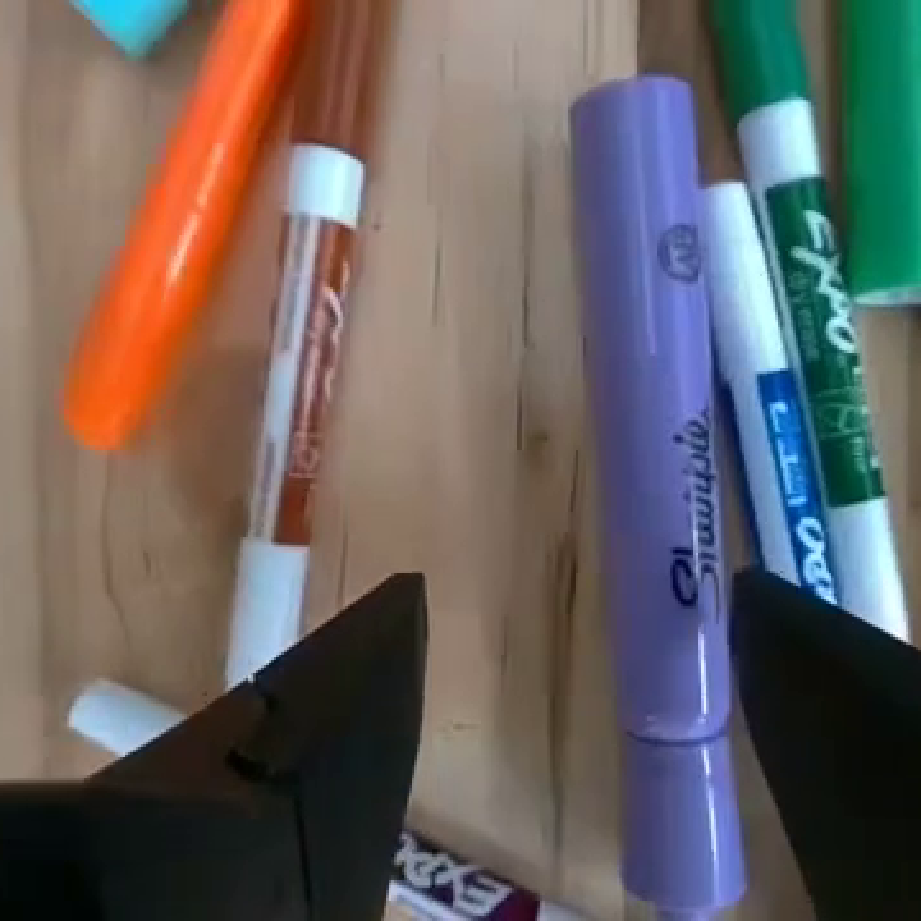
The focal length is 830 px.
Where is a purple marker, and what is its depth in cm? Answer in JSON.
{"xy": [651, 382], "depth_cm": 11.6}
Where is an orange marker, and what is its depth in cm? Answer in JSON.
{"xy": [154, 292], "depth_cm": 11.8}
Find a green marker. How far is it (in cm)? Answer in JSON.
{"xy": [912, 162], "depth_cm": 11.6}
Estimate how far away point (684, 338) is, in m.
0.115
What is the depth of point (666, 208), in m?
0.114
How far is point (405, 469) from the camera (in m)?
0.127
